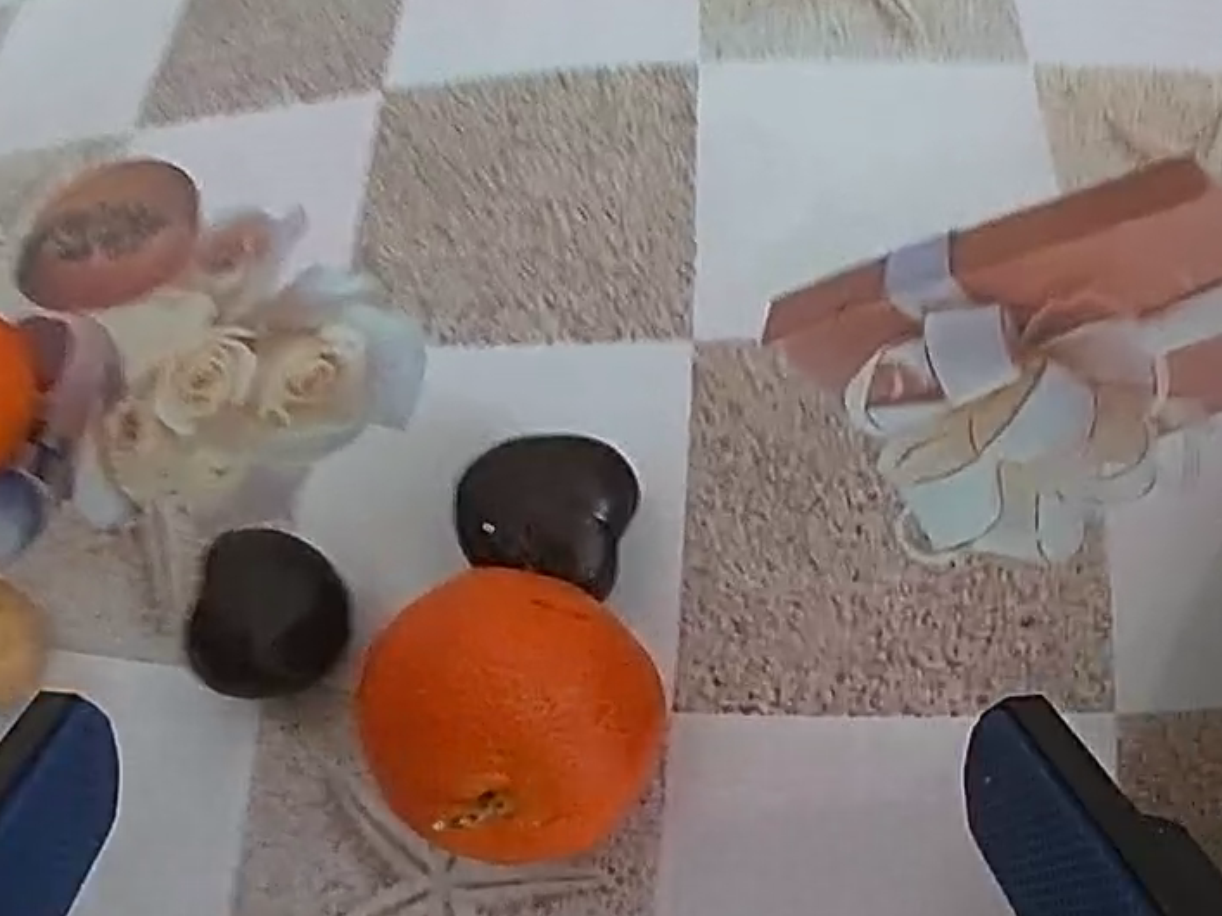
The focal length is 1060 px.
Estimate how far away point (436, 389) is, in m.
0.183
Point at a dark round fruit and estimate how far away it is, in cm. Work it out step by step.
Location: (541, 502)
Edges: (460, 481), (629, 526)
Size in the image = sqrt((629 - 460)^2 + (526 - 481)^2) = 175 px
Actual size: about 2.5 cm
Depth = focal length * actual size / size in the image = 1060 * 2.5 / 175 = 15.1 cm
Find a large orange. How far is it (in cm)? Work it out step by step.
Location: (503, 704)
Edges: (389, 622), (627, 812)
Size in the image = sqrt((627 - 389)^2 + (812 - 622)^2) = 305 px
Actual size: about 3.8 cm
Depth = focal length * actual size / size in the image = 1060 * 3.8 / 305 = 13.2 cm
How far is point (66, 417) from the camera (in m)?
0.203
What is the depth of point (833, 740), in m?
0.142
